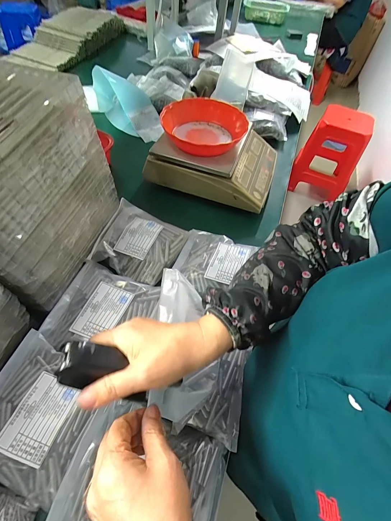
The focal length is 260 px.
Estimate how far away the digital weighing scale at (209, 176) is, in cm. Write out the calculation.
Opposite edges: (150, 148), (271, 183)
True size ≈ 34.8 cm
Apparent size = √((271 − 150)² + (183 − 148)²) = 126 px
Distance from the camera = focal length × true size / apparent size = 260 × 34.8 / 126 = 71.8 cm
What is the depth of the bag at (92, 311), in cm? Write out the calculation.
Opposite edges: (38, 331), (160, 288)
True size ≈ 23.2 cm
Apparent size = √((160 − 38)² + (331 − 288)²) = 129 px
Distance from the camera = focal length × true size / apparent size = 260 × 23.2 / 129 = 46.8 cm
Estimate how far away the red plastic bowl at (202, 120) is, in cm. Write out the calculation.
Opposite edges: (161, 124), (249, 124)
True size ≈ 22.0 cm
Apparent size = 249 − 161 = 88 px
Distance from the camera = focal length × true size / apparent size = 260 × 22.0 / 88 = 65.0 cm
